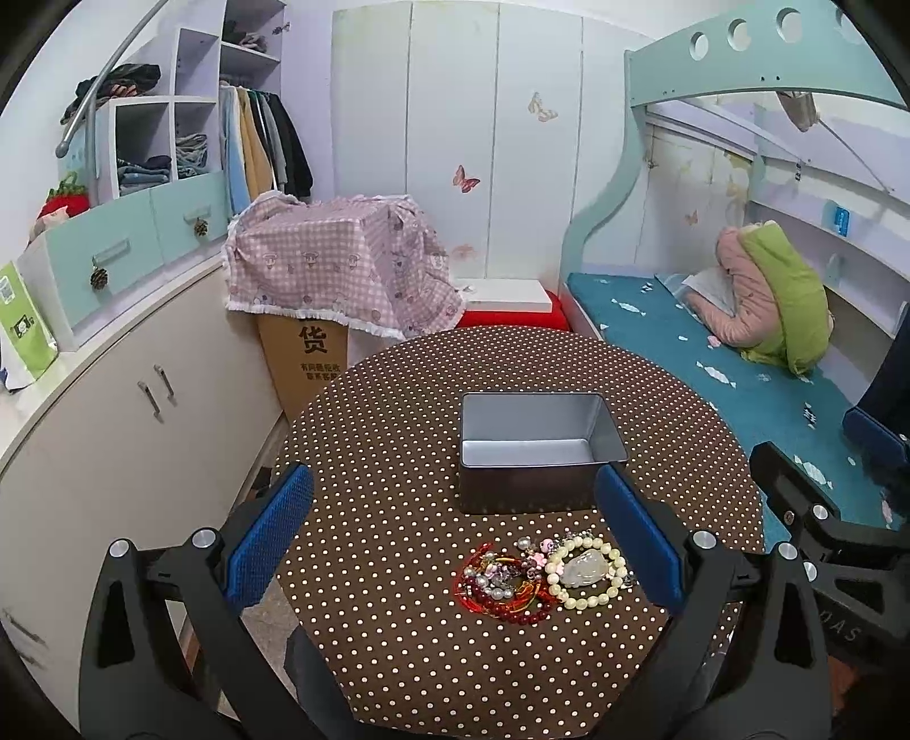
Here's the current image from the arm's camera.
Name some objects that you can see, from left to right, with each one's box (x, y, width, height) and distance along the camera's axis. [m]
- pink checkered cloth: [224, 192, 241, 147], 1.049 m
- cardboard box: [257, 315, 91, 107], 1.152 m
- black jacket: [264, 93, 49, 105], 1.256 m
- gray metal box: [458, 392, 170, 122], 0.357 m

